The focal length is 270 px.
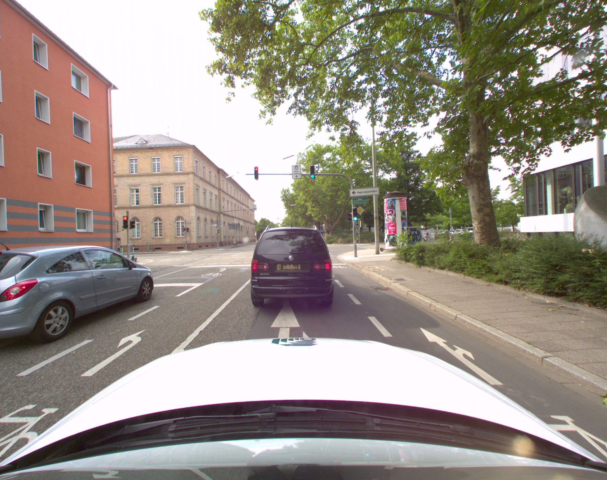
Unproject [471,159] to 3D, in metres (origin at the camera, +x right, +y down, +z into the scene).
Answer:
(4.81, -2.29, 8.00)

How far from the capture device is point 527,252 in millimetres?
5809

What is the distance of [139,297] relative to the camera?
20.2ft

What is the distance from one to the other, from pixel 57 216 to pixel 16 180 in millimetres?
2505

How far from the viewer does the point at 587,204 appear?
546 centimetres

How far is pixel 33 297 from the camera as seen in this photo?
359 cm

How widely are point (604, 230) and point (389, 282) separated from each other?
454 cm

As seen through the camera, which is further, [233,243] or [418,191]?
[233,243]

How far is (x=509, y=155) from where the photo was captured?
9799mm

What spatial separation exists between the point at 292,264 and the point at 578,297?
199 inches

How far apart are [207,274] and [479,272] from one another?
30.5ft

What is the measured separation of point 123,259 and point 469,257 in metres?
8.91

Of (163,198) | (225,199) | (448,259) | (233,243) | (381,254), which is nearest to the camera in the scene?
(448,259)

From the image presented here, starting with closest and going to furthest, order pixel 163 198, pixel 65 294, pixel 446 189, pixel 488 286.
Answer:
1. pixel 65 294
2. pixel 488 286
3. pixel 446 189
4. pixel 163 198

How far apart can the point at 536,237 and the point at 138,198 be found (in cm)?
3914

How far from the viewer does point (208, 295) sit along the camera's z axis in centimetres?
699

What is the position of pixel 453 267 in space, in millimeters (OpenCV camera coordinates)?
(4640, 849, 8728)

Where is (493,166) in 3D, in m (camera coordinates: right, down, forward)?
(9.07, -3.48, 13.43)

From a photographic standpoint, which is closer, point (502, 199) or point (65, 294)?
point (65, 294)

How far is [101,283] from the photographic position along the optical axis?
15.9 feet

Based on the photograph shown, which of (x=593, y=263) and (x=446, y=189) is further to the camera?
(x=446, y=189)

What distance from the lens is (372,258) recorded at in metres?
15.9

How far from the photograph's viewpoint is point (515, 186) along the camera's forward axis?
147 feet
